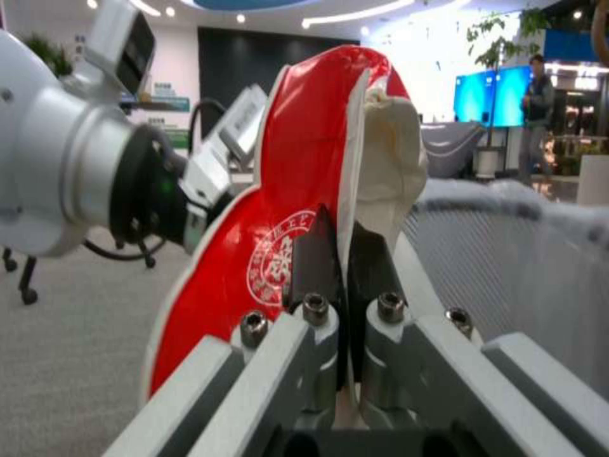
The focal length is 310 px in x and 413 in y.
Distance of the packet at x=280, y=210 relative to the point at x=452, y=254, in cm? 13.1cm
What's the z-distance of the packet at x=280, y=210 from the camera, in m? 0.151m
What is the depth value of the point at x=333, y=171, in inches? 5.5in
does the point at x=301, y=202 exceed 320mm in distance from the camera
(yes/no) no
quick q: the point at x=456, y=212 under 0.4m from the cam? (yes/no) yes
